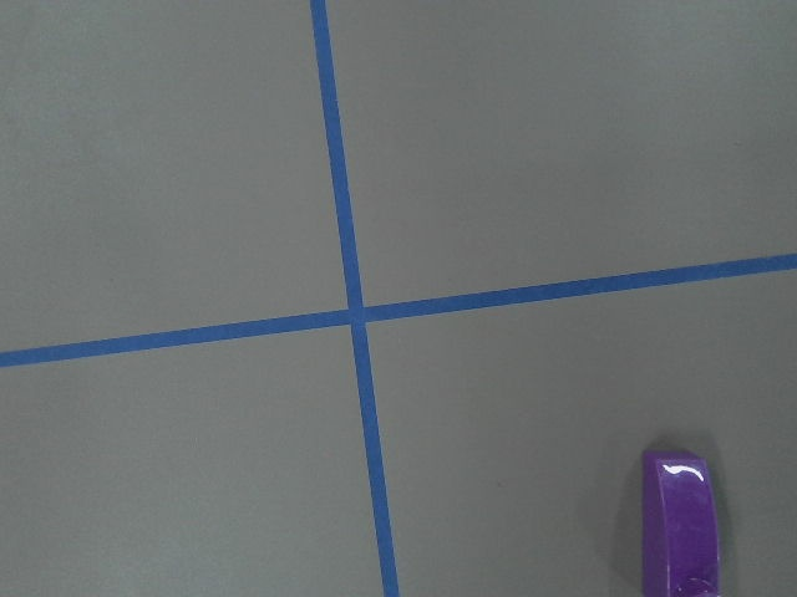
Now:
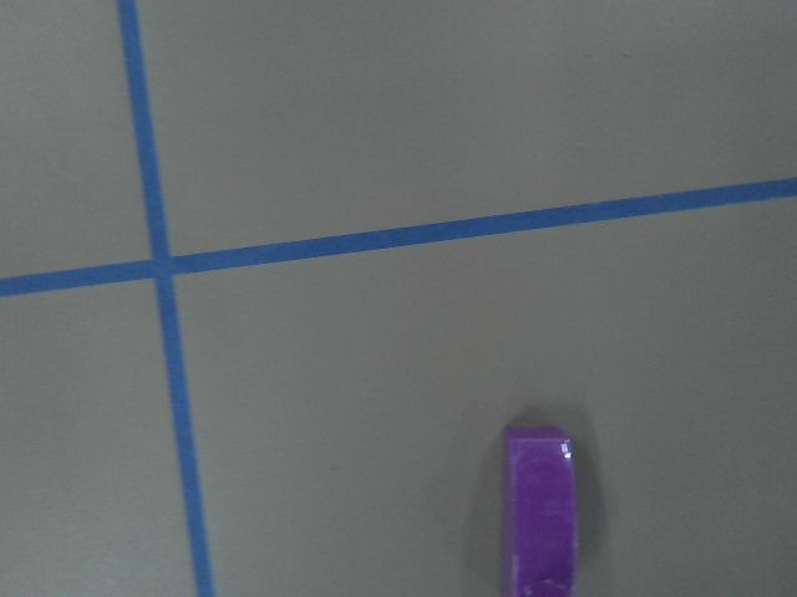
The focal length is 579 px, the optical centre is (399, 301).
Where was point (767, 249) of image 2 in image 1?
out of view
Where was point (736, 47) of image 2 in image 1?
out of view
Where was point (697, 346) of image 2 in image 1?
out of view
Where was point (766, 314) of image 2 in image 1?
out of view
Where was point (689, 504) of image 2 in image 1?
out of view
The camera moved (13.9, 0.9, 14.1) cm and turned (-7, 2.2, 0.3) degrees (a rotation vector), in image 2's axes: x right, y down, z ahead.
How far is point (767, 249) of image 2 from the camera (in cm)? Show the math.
In image 1: out of view, so can't triangulate
Estimated depth ≈ 24.9 cm
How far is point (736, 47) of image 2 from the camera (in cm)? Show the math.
In image 1: out of view, so can't triangulate
Estimated depth ≈ 24.2 cm
